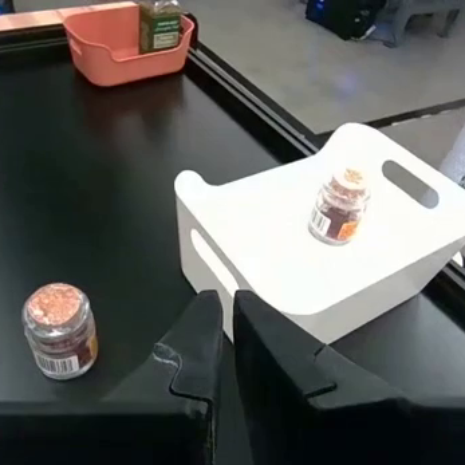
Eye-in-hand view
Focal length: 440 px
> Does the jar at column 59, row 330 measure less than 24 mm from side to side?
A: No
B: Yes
A
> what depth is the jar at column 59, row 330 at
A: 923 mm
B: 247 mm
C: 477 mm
B
